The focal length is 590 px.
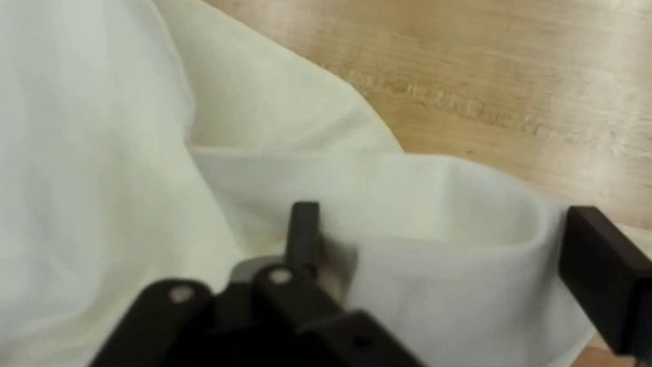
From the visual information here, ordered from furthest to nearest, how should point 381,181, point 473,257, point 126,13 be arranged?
point 126,13 → point 381,181 → point 473,257

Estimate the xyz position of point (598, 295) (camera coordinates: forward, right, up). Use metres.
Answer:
(0.143, 0.066, -0.027)

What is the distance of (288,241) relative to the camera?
0.460 ft

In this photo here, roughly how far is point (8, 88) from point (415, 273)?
0.171 metres

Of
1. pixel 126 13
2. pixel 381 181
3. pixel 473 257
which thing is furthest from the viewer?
pixel 126 13

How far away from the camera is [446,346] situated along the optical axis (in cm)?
17.1

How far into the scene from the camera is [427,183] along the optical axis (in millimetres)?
190

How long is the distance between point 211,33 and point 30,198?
96mm

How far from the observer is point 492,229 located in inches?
7.19

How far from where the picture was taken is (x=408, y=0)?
221mm

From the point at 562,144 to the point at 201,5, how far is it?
0.491 ft

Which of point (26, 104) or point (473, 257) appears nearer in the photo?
point (473, 257)

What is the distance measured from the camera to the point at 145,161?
23.1 cm

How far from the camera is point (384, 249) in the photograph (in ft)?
0.556

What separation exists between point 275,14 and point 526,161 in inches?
4.46

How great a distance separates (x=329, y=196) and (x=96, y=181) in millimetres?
99

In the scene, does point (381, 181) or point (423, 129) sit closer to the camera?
point (381, 181)

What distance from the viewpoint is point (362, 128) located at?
22.5 cm

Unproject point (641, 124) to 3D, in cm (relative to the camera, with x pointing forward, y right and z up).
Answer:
(22.6, 12.3, 2.3)

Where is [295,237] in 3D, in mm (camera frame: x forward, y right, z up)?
(139, -7, -13)

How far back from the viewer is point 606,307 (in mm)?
139

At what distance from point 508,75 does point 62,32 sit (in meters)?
0.170
